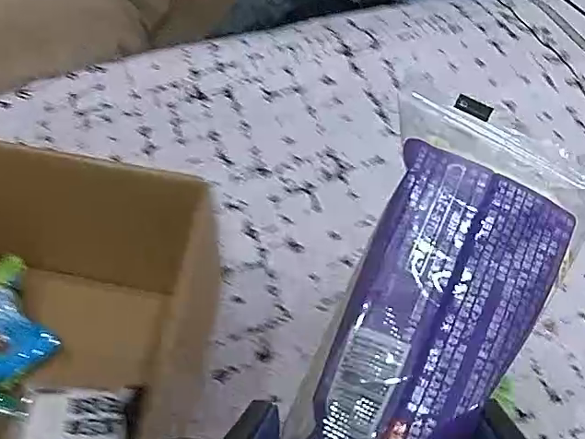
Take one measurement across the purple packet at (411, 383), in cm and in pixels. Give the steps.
True size: about 3.3 cm
Edges: (329, 350), (478, 411)
Apparent size = sqrt((478 - 329)^2 + (411 - 350)^2) = 161 px
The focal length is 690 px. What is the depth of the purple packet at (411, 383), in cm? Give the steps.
Distance = focal length * true size / apparent size = 690 * 3.3 / 161 = 14.1 cm
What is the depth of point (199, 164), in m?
0.411
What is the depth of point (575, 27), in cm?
51.5
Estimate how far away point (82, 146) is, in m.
0.414
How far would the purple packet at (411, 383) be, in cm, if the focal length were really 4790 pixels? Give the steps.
Distance = focal length * true size / apparent size = 4790 * 3.3 / 161 = 98.2 cm
